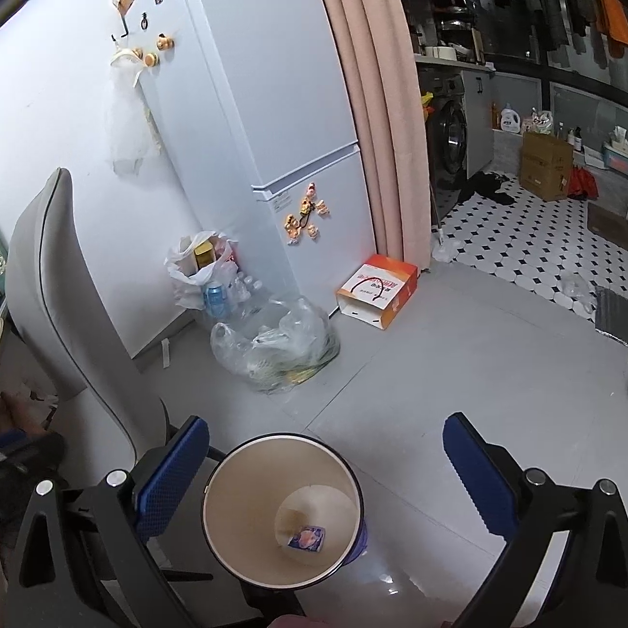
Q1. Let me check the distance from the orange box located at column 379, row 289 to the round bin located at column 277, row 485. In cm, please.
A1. ~74.4 cm

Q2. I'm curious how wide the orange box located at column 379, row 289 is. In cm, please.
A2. ~21.5 cm

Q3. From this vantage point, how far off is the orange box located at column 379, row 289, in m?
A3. ~1.037 m

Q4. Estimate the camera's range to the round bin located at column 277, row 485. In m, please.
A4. ~0.519 m

